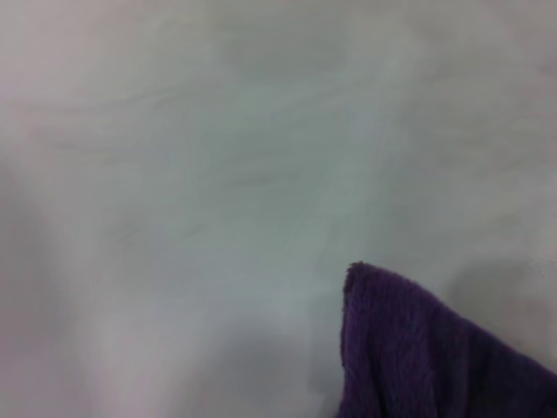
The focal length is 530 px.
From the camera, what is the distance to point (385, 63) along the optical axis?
0.306 meters

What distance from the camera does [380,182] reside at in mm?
292

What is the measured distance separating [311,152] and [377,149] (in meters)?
0.037

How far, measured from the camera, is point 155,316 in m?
0.286

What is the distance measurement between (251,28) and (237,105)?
0.049 meters

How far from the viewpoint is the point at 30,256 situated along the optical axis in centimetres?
29.7

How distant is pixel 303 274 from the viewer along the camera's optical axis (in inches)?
11.26

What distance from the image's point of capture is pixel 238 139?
0.301 meters

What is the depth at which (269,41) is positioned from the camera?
12.32 inches

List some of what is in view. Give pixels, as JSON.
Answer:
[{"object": "rag", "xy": [418, 358]}]

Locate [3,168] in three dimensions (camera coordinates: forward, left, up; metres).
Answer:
(0.308, 0.163, 0.024)

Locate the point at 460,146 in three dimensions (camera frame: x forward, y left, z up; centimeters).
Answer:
(29.4, -9.8, 3.5)

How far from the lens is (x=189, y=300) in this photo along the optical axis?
28.7 cm

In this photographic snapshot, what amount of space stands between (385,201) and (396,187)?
0.010 metres

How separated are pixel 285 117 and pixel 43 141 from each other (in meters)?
0.142
